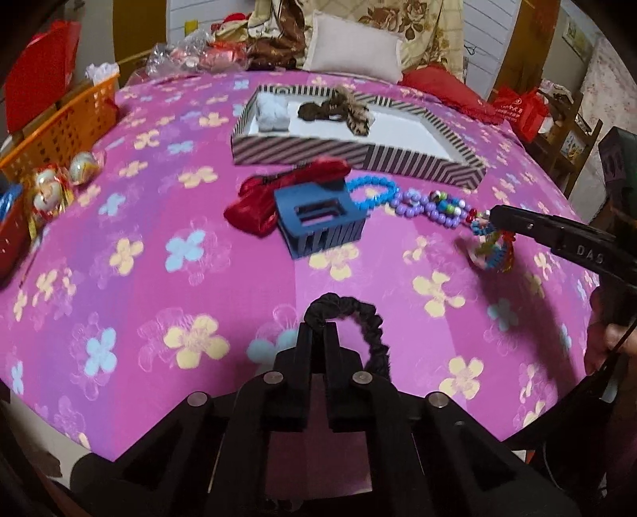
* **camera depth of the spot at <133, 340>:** 12.9 cm
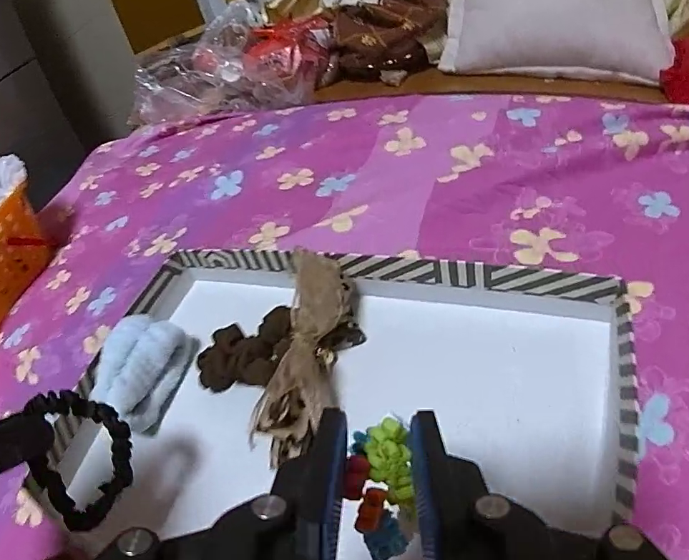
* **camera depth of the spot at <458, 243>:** 31.1 cm
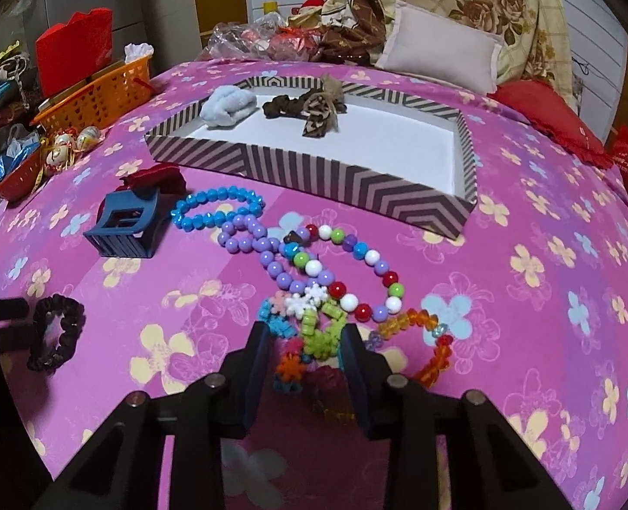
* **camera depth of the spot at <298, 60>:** 64.9 cm
